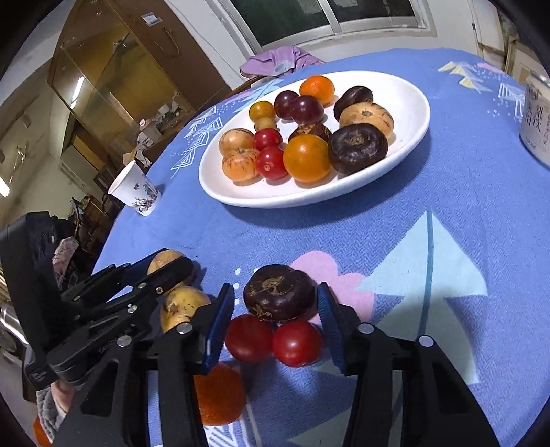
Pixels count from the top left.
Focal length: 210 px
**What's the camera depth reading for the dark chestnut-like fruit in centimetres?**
10.5 cm.

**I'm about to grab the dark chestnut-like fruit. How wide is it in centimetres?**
4.1 cm.

